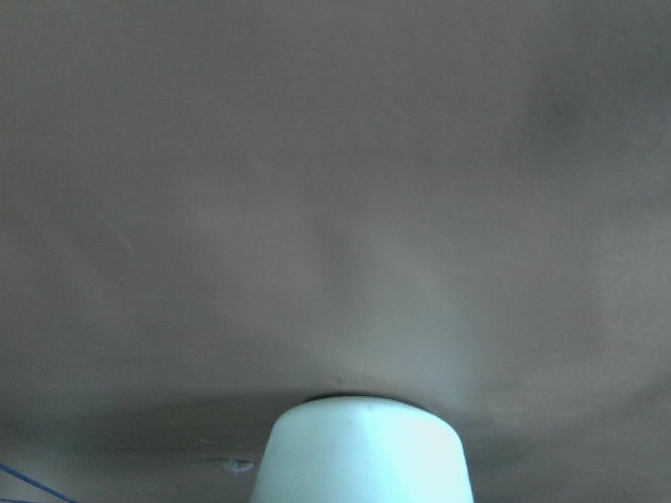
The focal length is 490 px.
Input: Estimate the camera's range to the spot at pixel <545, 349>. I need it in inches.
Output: 4.2 in
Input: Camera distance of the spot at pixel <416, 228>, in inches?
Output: 3.2 in
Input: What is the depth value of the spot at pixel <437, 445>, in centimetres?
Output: 12.5 cm
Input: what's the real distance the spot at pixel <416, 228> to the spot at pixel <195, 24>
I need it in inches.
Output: 1.8 in
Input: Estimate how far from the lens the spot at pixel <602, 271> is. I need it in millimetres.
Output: 85 mm
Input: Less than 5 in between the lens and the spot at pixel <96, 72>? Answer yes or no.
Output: yes
